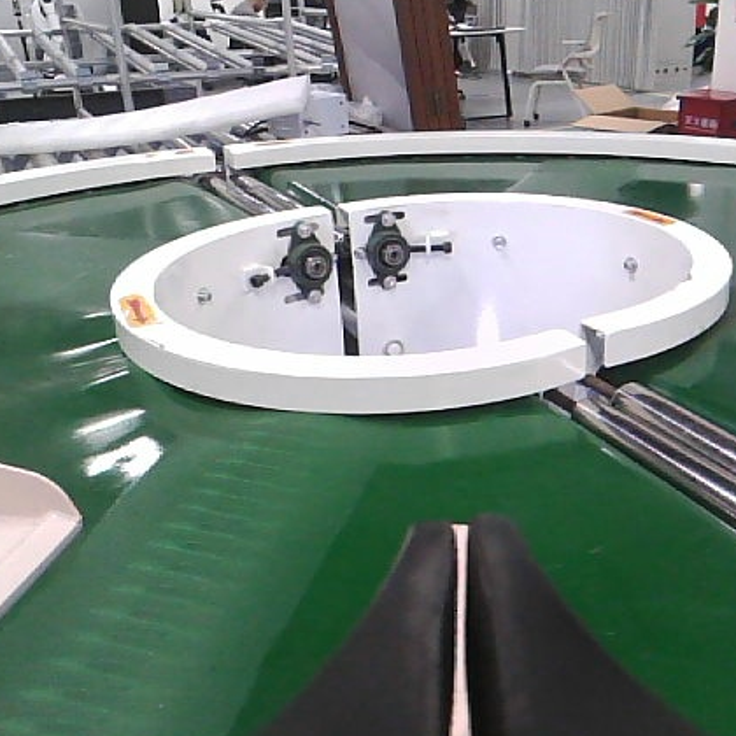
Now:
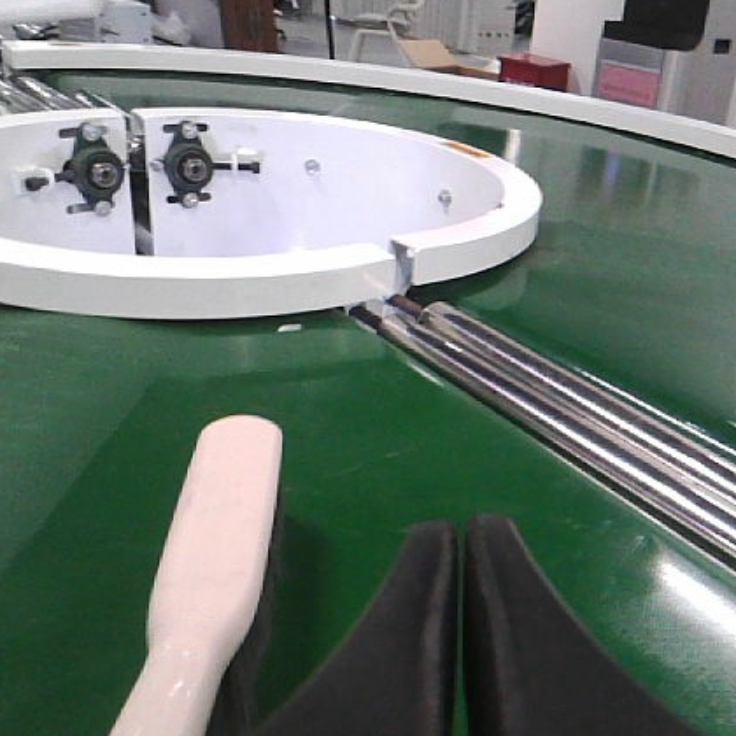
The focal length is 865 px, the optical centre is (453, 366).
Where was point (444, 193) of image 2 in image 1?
[629, 260]
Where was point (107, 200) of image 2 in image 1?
[319, 289]
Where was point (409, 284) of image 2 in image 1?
[600, 364]
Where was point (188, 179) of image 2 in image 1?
[387, 264]
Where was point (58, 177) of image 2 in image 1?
[277, 273]
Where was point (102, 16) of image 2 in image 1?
[305, 110]
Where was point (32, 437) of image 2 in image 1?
[274, 533]
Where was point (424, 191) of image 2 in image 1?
[609, 260]
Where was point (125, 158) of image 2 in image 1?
[333, 249]
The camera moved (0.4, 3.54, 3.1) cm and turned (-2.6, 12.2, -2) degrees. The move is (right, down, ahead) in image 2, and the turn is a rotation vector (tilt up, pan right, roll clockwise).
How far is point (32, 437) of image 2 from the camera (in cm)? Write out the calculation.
Match in image 1: (274, 533)
Lens distortion: small
With the camera's turn undone = (274, 533) rotated by (2.6, -12.2, 2) degrees = (67, 493)
Disparity in y = 493 − 437 = 56 px
Pixels from centre = 493 − 366 = 127 px
Depth = (focal length × move down − pixels from centre × move ahead) / disparity = (865 × 3.54 − 127 × 3.1) / 56 = (3062.1 − 393.7) / 56 = 2668.4 / 56 = 47.6 cm
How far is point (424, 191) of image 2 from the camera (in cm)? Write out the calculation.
Match in image 1: (609, 260)
Lens distortion: small
With the camera's turn undone = (609, 260) rotated by (2.6, -12.2, 2) degrees = (428, 224)
Disparity in y = 224 − 191 = 33 px
Pixels from centre = 224 − 366 = -142 px
Depth = (focal length × move down − pixels from centre × move ahead) / disparity = (865 × 3.54 − (-142) × 3.1) / 33 = (3062.1 − (-440.2)) / 33 = 3502.3 / 33 = 106.1 cm
